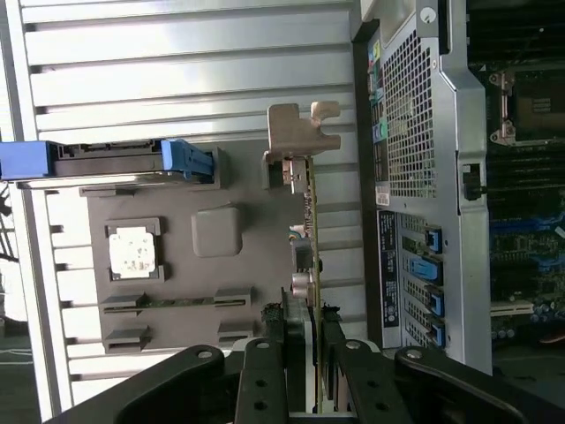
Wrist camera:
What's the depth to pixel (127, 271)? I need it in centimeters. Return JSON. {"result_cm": 33.9}
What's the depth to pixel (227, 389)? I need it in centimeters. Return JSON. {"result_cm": 9.9}
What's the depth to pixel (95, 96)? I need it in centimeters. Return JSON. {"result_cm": 34.6}
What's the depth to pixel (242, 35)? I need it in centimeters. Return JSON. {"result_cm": 34.2}
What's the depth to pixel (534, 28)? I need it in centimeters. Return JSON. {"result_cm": 32.6}
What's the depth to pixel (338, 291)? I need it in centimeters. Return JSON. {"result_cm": 36.5}
